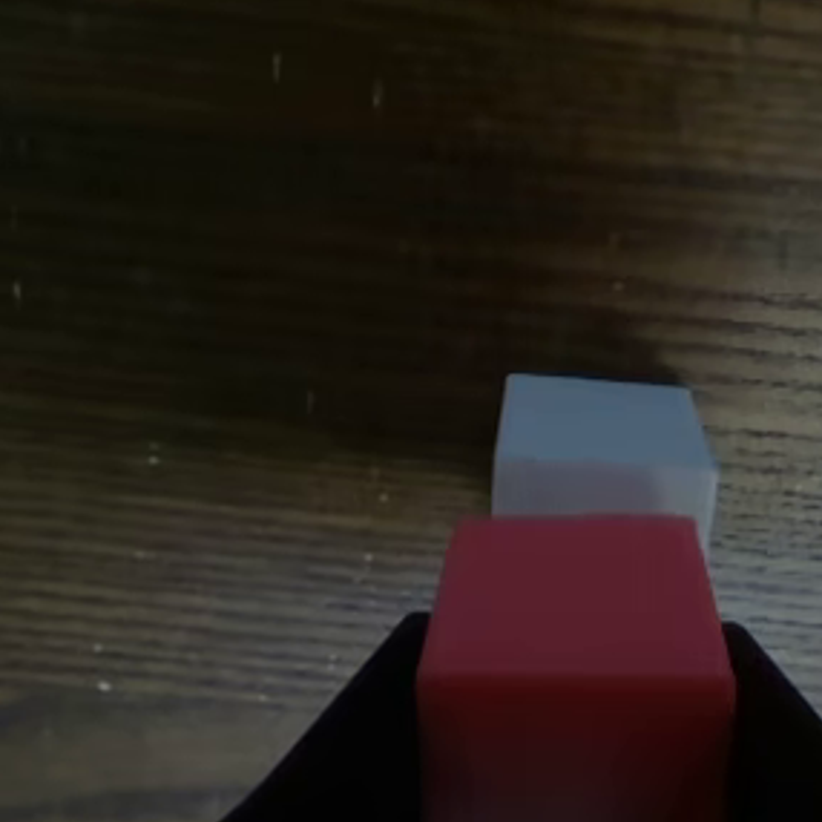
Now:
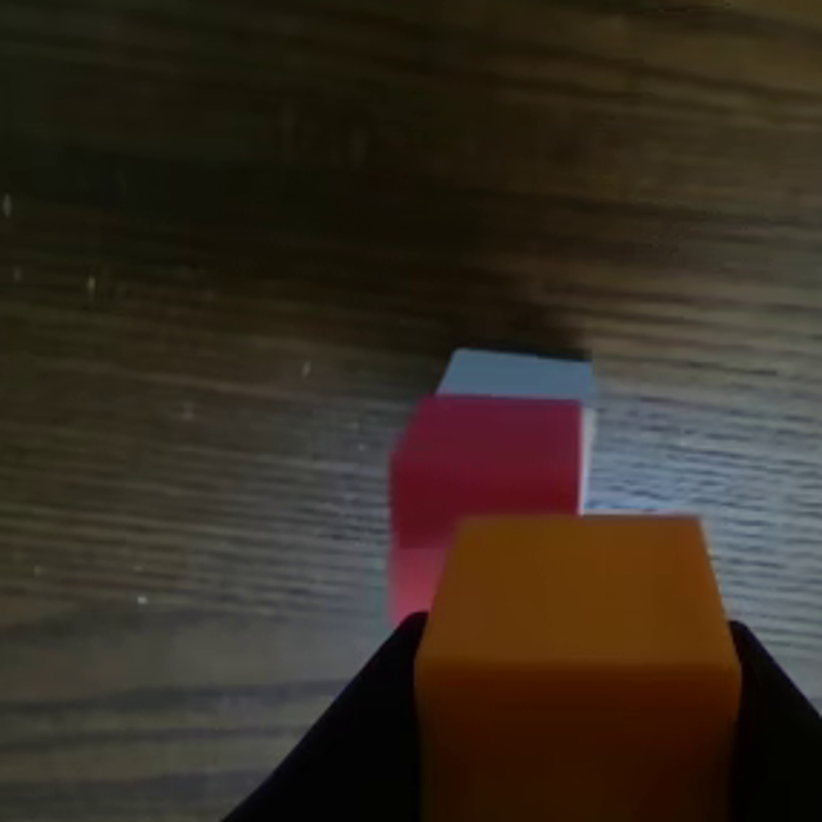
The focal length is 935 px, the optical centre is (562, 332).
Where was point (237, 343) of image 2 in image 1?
[215, 366]
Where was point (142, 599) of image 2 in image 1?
[104, 685]
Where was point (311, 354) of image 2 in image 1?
[315, 380]
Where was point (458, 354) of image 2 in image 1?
[514, 381]
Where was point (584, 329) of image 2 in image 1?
[678, 344]
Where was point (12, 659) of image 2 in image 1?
out of view
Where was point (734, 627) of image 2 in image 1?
on the gripper
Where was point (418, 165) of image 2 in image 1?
[457, 125]
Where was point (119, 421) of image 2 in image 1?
[63, 467]
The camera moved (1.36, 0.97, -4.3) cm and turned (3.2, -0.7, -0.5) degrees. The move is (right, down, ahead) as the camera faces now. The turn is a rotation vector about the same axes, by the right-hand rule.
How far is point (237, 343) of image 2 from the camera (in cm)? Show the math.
Match in image 1: (215, 366)
Lens distortion: small
With the camera's turn undone = (215, 366) rotated by (-3.2, 0.7, 0.5) degrees = (226, 415)
Parallax in y = 415 - 343 = 72 px
Pixels from centre = 415 - 332 = 83 px
Depth = (focal length * move down - pixels from centre * move ahead) / parallax = (935 * 0.97 - 83 * (-4.3)) / 72 = (906.95 - (-356.9)) / 72 = 1263.85 / 72 = 17.6 cm
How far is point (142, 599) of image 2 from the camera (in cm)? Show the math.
Match in image 1: (104, 685)
Lens distortion: small
With the camera's turn undone = (104, 685) rotated by (-3.2, 0.7, 0.5) degrees = (104, 740)
Parallax in y = 740 - 599 = 141 px
Pixels from centre = 740 - 332 = 408 px
Depth = (focal length * move down - pixels from centre * move ahead) / parallax = (935 * 0.97 - 408 * (-4.3)) / 141 = (906.95 - (-1754.4)) / 141 = 2661.35 / 141 = 18.9 cm
